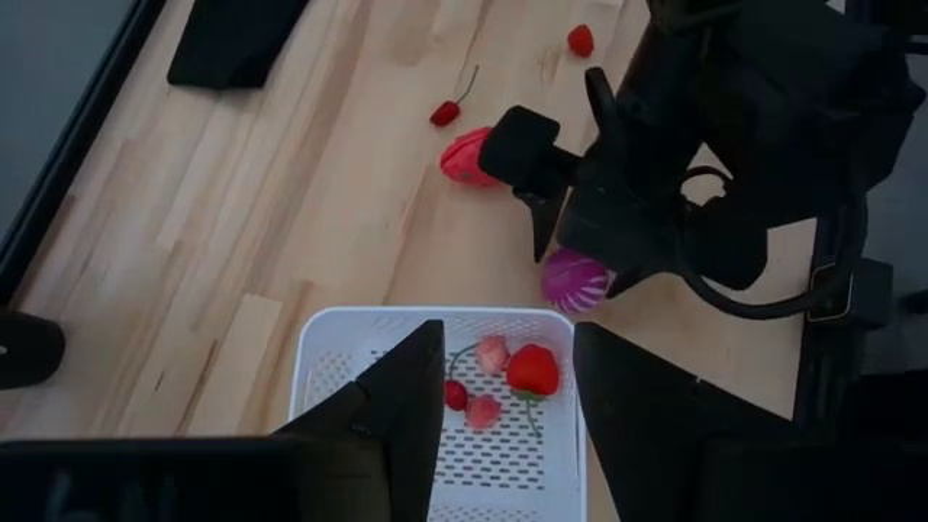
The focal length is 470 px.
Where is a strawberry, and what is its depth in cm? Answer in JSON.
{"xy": [582, 45], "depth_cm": 44.8}
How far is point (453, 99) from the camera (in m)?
0.466
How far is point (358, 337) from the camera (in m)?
0.369
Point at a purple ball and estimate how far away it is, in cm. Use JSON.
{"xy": [574, 276], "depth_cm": 34.5}
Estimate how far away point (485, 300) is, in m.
0.406
